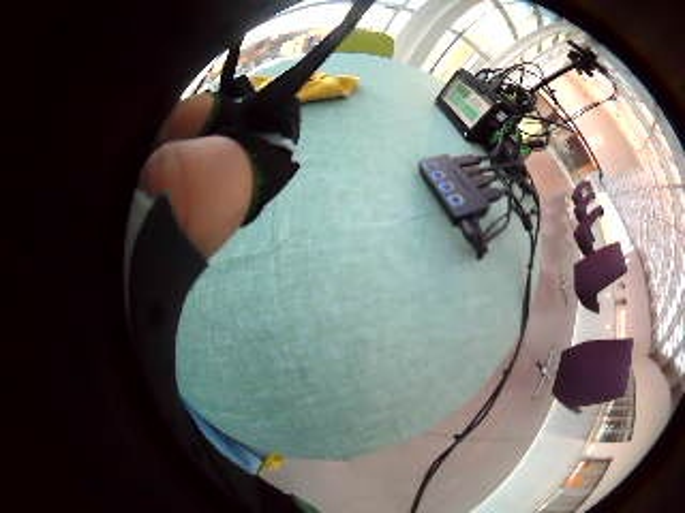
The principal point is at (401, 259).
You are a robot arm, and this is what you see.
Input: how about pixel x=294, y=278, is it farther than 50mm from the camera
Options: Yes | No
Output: Yes
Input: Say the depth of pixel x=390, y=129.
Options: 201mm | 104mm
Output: 201mm
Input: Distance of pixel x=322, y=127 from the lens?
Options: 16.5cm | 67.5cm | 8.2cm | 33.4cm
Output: 16.5cm
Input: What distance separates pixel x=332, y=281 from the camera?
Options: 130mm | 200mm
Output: 130mm
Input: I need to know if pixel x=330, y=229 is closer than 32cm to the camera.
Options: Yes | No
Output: Yes
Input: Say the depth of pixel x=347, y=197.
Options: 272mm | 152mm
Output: 152mm
